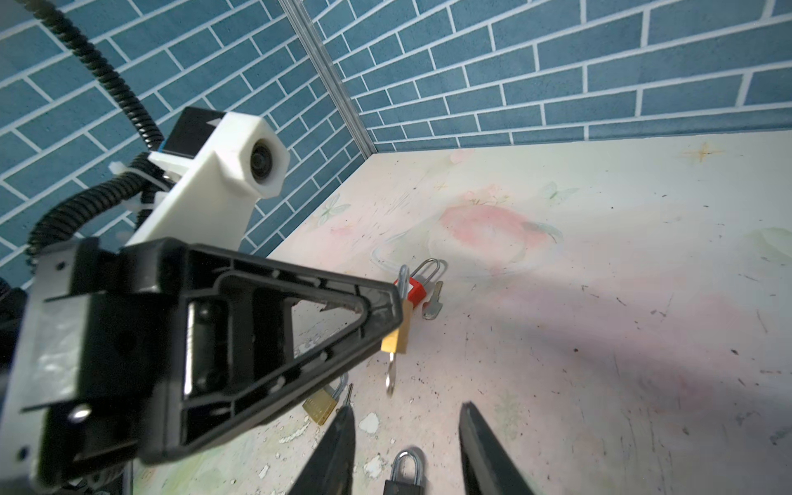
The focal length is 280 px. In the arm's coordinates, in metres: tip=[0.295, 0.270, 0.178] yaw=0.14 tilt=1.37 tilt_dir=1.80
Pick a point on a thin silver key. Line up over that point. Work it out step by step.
Thin silver key: pixel (433, 305)
Where the gripper would land: below the picture
Gap right in the picture ≈ -0.026 m
Gap up in the picture ≈ 0.185 m
Picture right, in the arm's axes = (cos(yaw), sin(yaw)) = (cos(0.14), sin(0.14)) = (0.990, 0.140)
Picture up, in the arm's axes = (-sin(yaw), cos(yaw)) = (-0.140, 0.990)
Move = gap right × picture right + gap up × picture up = -0.026 × (0.990, 0.140) + 0.185 × (-0.140, 0.990) = (-0.052, 0.180) m
Target = tip + move = (0.295, 0.270) + (-0.052, 0.180) = (0.243, 0.450) m
Distance to move = √((-0.052)² + 0.180²) = 0.187 m
Lined up to begin with (within 0.02 m)? 0.187 ≥ 0.02, so no
